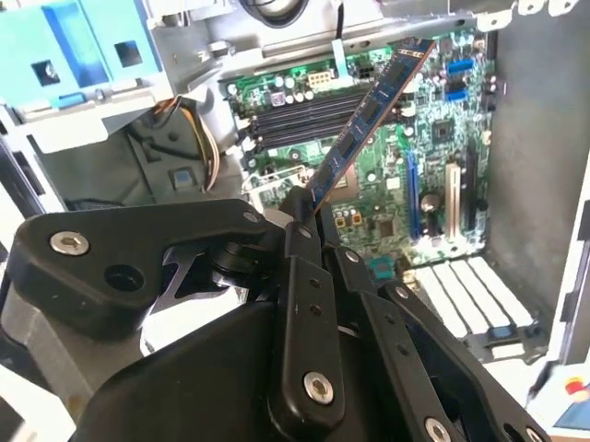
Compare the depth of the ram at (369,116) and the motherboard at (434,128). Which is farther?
The motherboard is the farther one.
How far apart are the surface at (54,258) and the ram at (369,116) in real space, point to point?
Approximately 116 millimeters.
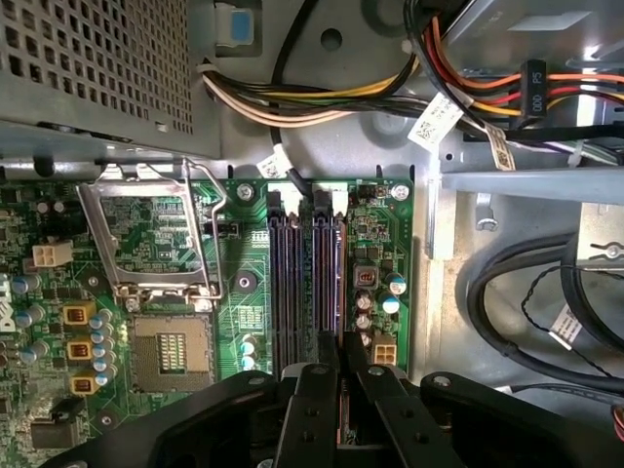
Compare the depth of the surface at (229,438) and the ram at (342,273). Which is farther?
The ram at (342,273) is the farther one.
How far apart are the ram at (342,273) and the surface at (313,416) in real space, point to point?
Approximately 85 millimeters.
